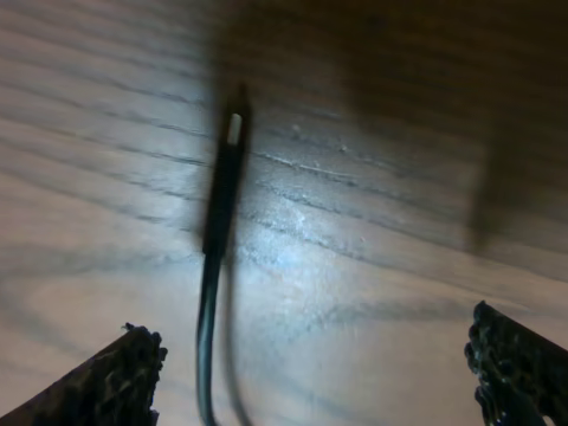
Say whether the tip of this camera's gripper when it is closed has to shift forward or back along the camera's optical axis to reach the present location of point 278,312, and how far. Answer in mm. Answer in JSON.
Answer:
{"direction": "forward", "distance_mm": 31}

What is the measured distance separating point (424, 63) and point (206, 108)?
53 mm

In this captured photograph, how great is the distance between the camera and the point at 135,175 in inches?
4.23

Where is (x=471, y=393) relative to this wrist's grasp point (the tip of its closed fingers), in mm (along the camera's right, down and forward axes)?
(37, 5, -14)

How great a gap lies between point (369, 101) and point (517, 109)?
35mm

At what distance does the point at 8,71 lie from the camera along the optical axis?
0.10 m

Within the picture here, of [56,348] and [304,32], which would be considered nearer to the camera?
[304,32]

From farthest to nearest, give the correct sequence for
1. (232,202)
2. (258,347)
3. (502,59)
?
(258,347), (232,202), (502,59)

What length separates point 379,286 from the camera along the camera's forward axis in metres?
0.12

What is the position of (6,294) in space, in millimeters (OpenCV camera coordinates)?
(-95, 28, 135)

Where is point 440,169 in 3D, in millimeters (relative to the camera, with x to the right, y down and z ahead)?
(41, -11, 97)

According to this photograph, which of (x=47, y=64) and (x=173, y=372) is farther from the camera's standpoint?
(x=173, y=372)

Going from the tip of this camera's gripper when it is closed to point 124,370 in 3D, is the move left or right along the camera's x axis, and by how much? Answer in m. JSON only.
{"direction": "left", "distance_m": 0.038}

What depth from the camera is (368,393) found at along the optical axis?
14.0cm

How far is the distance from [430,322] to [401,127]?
0.07 meters

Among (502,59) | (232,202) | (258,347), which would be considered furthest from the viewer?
(258,347)

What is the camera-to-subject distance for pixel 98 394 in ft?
0.24

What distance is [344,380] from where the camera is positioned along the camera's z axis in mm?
138

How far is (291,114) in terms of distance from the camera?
0.10m

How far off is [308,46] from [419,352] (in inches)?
4.04

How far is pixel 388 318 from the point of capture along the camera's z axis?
0.12 metres

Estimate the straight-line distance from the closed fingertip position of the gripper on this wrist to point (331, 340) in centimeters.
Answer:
3.8

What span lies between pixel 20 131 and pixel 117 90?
3.1 cm

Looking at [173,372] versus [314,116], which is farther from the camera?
[173,372]

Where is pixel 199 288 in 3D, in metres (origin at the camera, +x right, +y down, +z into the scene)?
(-0.027, 0.024, 0.124)

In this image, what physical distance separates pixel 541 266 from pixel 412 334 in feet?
0.14

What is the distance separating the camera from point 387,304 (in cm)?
12.0
